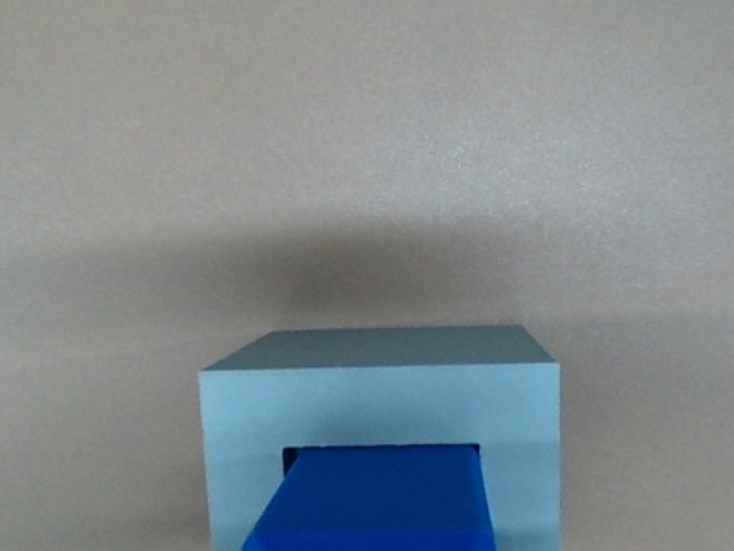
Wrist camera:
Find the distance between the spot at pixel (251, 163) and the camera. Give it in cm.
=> The estimated depth of the spot at pixel (251, 163) from the camera is 26.0 centimeters.
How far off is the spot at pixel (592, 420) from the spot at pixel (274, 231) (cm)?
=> A string stretched from the spot at pixel (274, 231) to the spot at pixel (592, 420) would measure 13.2 centimeters.
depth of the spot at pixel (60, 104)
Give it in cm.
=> Relative to the camera, the spot at pixel (60, 104) sits at a depth of 26.5 centimeters.
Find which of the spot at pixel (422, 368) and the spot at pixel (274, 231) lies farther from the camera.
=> Of the spot at pixel (422, 368) and the spot at pixel (274, 231), the more remote from the camera is the spot at pixel (274, 231).
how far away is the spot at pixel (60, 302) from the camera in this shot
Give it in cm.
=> In this image, the depth of the spot at pixel (60, 302) is roughly 26.7 centimeters.
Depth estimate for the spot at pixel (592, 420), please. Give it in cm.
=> Measured from the camera, the spot at pixel (592, 420) is 25.1 centimeters away.
